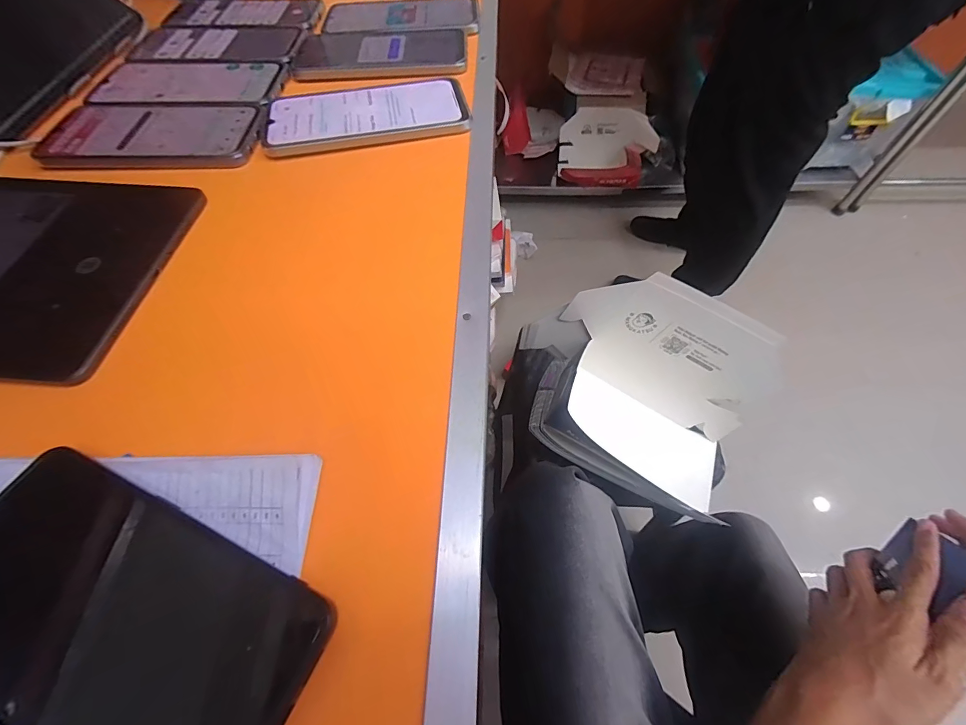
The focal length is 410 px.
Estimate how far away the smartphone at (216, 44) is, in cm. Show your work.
Opposite edges: (137, 45), (298, 44)
Real size parallel to the image plane ~ 16.9 cm
Size in the image = sqrt((298 - 137)**2 + (45 - 44)**2) = 161 px
Depth = focal length * real size / size in the image = 410 * 16.9 / 161 = 43.0 cm
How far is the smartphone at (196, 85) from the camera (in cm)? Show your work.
Opposite edges: (98, 84), (281, 82)
Real size parallel to the image plane ~ 17.1 cm
Size in the image = sqrt((281 - 98)**2 + (84 - 82)**2) = 183 px
Depth = focal length * real size / size in the image = 410 * 17.1 / 183 = 38.3 cm
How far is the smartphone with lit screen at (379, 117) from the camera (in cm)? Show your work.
Opposite edges: (263, 132), (467, 104)
Real size parallel to the image plane ~ 17.7 cm
Size in the image = sqrt((467 - 263)**2 + (132 - 104)**2) = 206 px
Depth = focal length * real size / size in the image = 410 * 17.7 / 206 = 35.2 cm
